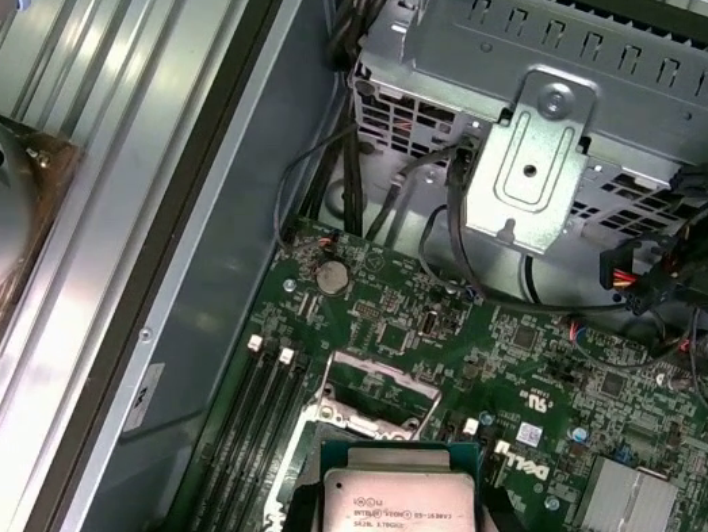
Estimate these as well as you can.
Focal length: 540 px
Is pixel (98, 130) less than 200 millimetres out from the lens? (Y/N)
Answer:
N
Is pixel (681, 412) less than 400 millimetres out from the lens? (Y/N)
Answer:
Y
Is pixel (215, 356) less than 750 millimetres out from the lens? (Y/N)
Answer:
Y
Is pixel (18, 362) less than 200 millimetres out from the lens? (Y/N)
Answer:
N
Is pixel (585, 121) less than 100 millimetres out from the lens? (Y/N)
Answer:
N
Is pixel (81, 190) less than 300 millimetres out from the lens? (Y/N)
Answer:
N
